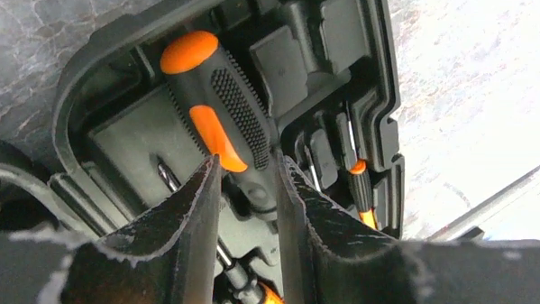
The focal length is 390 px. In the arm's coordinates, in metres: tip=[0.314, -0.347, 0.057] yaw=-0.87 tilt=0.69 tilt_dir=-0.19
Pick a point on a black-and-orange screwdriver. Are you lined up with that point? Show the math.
Black-and-orange screwdriver: at (214, 94)
Spot straight below the gripper: (235, 152)
Gap right in the image ≈ -0.006 m
Gap up in the image ≈ 0.026 m
Image right, in the arm's axes = (cos(yaw), sin(yaw)) = (cos(-0.87), sin(-0.87)) = (0.645, -0.764)
Image up, in the arm's axes = (-sin(yaw), cos(yaw)) = (0.764, 0.645)
Move = gap right · image right + gap up · image up = -0.006 · (0.645, -0.764) + 0.026 · (0.764, 0.645) = (0.016, 0.021) m
New position = tip + move = (0.314, -0.347) + (0.016, 0.021) = (0.330, -0.326) m
Distance to move = √(0.016² + 0.021²) = 0.026 m
Lined up (within 0.02 m)? 0.026 ≥ 0.02, so no
